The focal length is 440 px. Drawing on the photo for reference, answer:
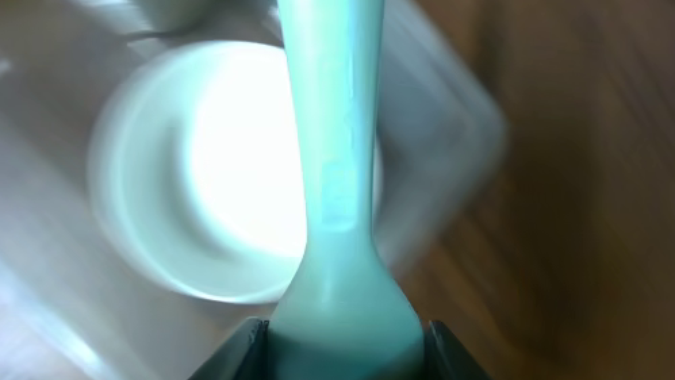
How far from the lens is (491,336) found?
0.293 metres

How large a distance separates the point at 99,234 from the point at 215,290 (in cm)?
9.6

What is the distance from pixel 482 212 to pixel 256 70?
0.580ft

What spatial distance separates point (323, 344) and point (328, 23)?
0.057 metres

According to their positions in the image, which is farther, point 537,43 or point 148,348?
point 537,43

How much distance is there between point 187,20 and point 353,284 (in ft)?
0.780

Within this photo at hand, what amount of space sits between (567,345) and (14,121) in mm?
377

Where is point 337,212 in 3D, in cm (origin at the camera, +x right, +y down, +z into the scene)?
(0.0, 0.4, 7.8)

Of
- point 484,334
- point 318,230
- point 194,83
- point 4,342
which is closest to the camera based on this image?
point 318,230

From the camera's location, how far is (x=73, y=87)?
0.826 ft

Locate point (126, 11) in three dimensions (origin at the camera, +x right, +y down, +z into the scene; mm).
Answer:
(-124, -105, 259)

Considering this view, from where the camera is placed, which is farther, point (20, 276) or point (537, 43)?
point (537, 43)

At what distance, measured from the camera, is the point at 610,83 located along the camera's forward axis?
0.317m

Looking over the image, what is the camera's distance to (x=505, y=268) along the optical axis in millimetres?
296

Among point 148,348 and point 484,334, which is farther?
point 484,334

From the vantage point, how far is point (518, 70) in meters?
0.304

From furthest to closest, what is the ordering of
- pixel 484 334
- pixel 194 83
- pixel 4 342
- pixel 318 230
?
pixel 484 334 → pixel 4 342 → pixel 194 83 → pixel 318 230

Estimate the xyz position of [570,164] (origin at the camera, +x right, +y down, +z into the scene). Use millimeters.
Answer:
(165, -18, 308)

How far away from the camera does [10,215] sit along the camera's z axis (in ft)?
0.800

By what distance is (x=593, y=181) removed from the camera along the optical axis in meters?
0.311

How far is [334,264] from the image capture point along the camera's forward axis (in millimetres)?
81

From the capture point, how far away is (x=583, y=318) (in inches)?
12.03

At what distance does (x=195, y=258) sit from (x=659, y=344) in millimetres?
331
